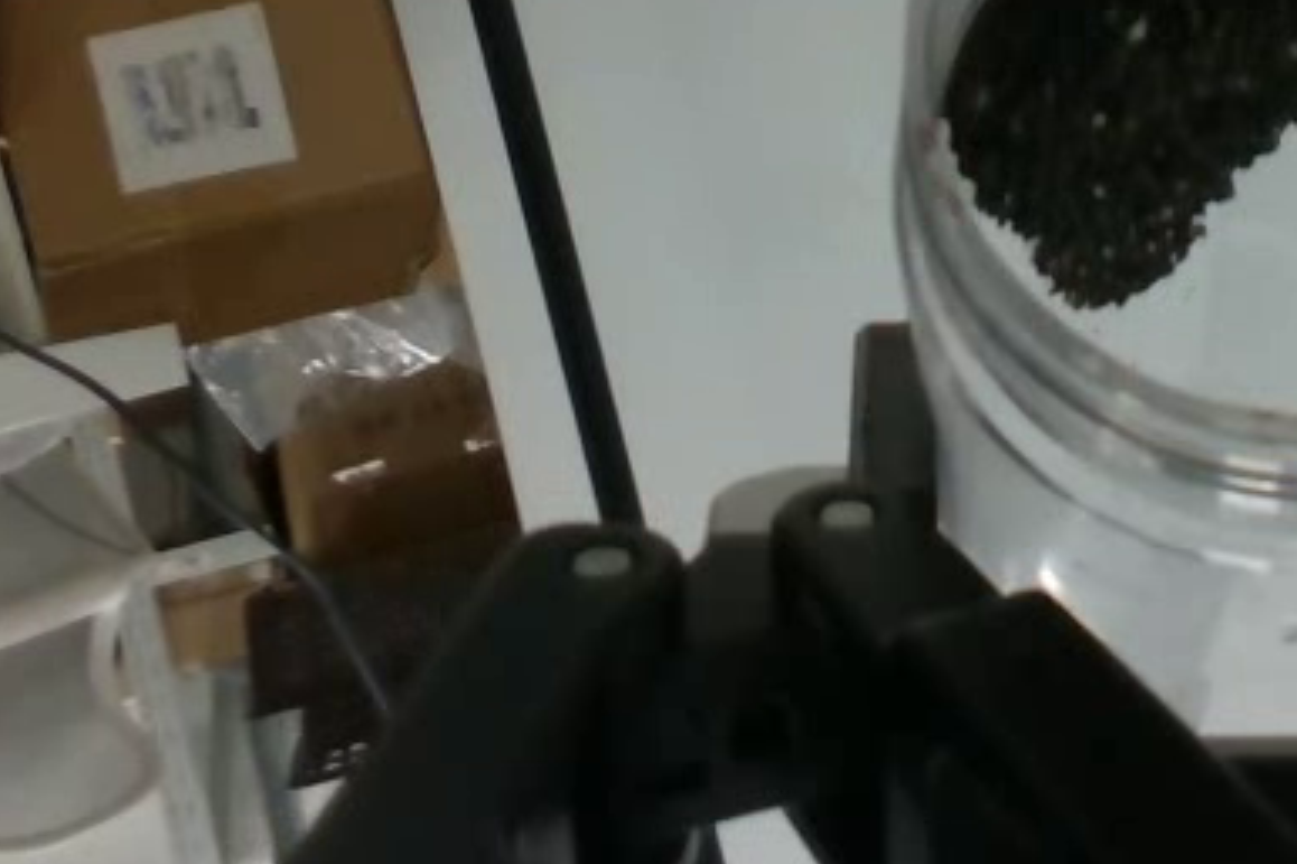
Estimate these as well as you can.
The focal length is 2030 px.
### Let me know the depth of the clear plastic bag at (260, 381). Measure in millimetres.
Roughly 1344 mm

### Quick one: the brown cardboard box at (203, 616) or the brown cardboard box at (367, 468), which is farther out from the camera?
The brown cardboard box at (203, 616)

